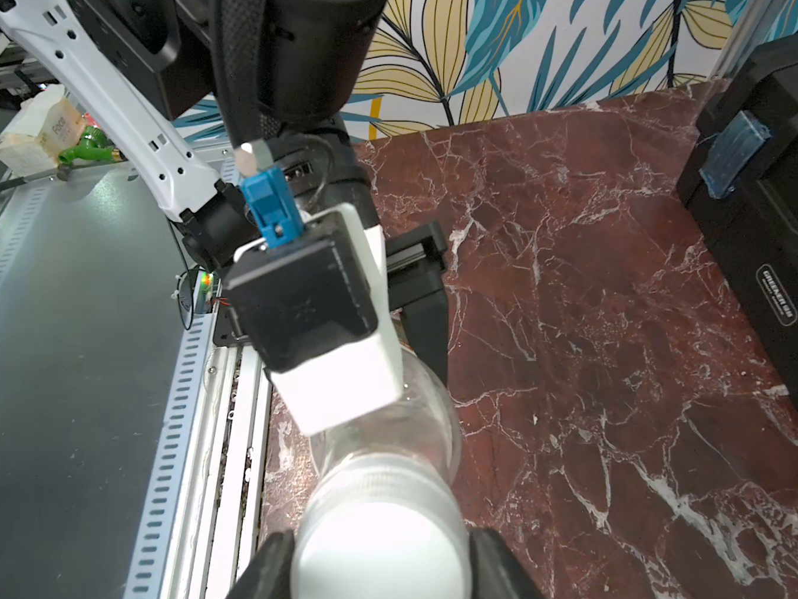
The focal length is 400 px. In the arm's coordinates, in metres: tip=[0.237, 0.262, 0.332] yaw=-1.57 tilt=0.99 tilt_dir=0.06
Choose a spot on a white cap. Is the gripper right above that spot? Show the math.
White cap: pixel (378, 593)
Going straight down, the gripper lands at: (385, 549)
Gap right in the picture ≈ 0.000 m
Gap up in the picture ≈ -0.008 m
Picture right, in the arm's axes = (cos(yaw), sin(yaw)) = (cos(-1.57), sin(-1.57)) = (0.001, -1.000)
Picture up, in the arm's axes = (-sin(yaw), cos(yaw)) = (1.000, 0.001)
Move = gap right × picture right + gap up × picture up = 0.000 × (0.001, -1.000) + (-0.008) × (1.000, 0.001) = (-0.008, 0.000) m
New position = tip + move = (0.237, 0.262) + (-0.008, 0.000) = (0.229, 0.262) m
Distance to move = √((-0.008)² + 0.000²) = 0.008 m
Lined up (within 0.02 m)? 0.008 < 0.02, so yes
